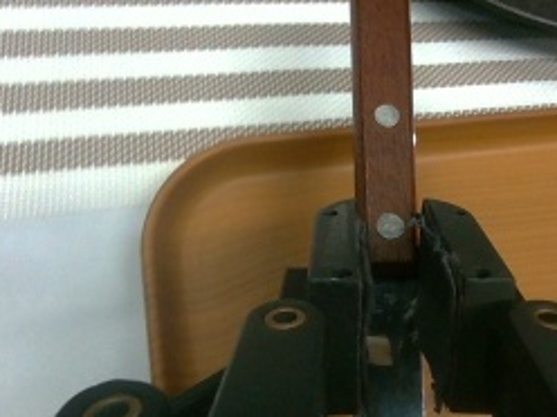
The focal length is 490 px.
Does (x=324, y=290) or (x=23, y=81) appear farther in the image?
(x=23, y=81)

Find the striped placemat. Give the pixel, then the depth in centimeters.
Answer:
[149,68], 17.7 centimeters

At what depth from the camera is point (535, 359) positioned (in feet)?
0.187

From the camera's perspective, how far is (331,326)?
0.075 meters

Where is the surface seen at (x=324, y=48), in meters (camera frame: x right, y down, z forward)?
(0.018, -0.061, 0.186)

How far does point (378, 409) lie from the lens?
0.267 feet

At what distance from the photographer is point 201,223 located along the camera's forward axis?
0.146m

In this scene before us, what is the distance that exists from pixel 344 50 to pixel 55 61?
100 millimetres

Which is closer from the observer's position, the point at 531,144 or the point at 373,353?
the point at 373,353

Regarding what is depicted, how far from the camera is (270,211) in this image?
0.150 m

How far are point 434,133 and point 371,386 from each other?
0.335 ft

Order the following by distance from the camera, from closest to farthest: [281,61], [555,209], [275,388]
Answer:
[275,388]
[555,209]
[281,61]

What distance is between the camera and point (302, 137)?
15.2 cm

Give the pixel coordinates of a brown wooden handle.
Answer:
(385,93)

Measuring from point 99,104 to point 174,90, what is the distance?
2.4cm

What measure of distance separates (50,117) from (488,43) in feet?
0.539

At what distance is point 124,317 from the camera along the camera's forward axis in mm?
139

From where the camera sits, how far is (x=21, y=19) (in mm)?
183

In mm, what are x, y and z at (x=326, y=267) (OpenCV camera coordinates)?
(8, 10, 78)
